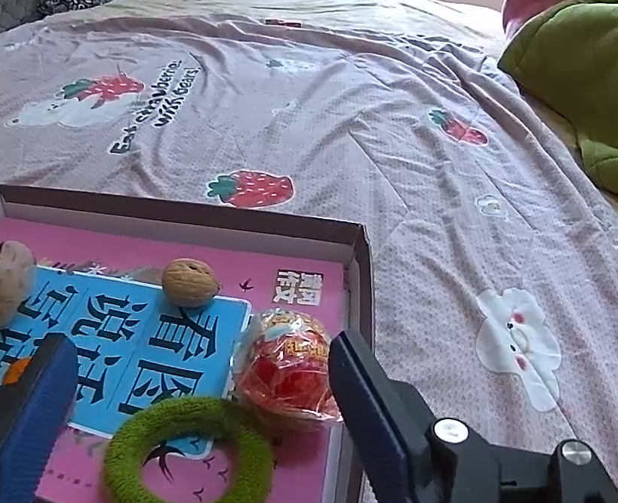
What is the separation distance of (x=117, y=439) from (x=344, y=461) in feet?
0.344

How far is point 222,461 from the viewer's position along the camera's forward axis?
7.93 inches

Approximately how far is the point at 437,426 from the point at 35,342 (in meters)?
0.243

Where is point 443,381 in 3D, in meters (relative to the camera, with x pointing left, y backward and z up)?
(-0.081, -0.256, -0.075)

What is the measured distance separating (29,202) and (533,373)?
390 millimetres

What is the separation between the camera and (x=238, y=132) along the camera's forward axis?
465mm

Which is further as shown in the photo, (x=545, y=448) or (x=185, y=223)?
(x=185, y=223)

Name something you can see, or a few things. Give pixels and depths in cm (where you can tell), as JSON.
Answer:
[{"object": "wrapped red toy", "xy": [286, 365], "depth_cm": 19.4}, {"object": "green ring", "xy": [187, 470]}]

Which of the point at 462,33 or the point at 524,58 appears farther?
the point at 462,33

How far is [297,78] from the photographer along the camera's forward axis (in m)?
0.583

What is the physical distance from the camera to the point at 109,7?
3.308ft

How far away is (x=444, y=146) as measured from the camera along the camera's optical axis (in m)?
0.464

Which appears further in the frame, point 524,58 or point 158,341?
point 524,58

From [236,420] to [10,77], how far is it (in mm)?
633

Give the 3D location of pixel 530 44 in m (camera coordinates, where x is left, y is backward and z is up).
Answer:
(-0.357, -0.605, 0.299)

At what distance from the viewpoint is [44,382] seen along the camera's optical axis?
8.6 cm

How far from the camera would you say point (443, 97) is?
570 millimetres

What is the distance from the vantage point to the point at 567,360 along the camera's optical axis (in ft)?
0.884
